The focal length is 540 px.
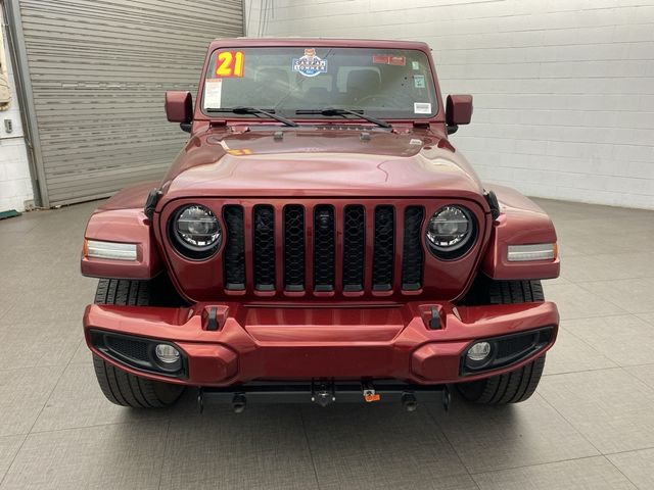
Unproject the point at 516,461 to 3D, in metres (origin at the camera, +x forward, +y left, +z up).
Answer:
(2.37, -0.84, -0.96)

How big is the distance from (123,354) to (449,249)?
51.7 inches

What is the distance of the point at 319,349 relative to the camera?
1.88 metres

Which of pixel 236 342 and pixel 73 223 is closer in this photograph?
pixel 236 342

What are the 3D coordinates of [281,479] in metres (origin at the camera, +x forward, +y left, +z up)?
(2.24, 0.19, -0.98)

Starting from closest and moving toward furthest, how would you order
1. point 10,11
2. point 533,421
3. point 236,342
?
point 236,342 → point 533,421 → point 10,11

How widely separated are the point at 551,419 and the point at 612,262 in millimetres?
3102

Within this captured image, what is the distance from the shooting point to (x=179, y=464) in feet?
7.61

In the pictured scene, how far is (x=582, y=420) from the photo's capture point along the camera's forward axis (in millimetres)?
2658

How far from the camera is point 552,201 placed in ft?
26.9

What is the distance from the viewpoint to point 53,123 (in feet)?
23.9

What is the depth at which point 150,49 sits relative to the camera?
8.57 m

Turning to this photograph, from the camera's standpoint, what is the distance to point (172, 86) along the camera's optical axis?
9.03 meters

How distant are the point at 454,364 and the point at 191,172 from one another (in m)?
1.25

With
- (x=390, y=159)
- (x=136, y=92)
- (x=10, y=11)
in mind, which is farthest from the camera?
(x=136, y=92)

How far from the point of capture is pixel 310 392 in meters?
2.07

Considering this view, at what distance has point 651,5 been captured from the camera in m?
6.97

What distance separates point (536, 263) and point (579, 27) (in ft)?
22.3

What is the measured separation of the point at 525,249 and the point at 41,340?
119 inches

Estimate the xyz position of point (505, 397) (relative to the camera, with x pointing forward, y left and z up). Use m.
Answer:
(2.60, -0.86, -0.74)

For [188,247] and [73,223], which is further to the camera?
[73,223]

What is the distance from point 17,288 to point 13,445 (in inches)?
93.2

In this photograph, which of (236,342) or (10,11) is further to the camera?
(10,11)
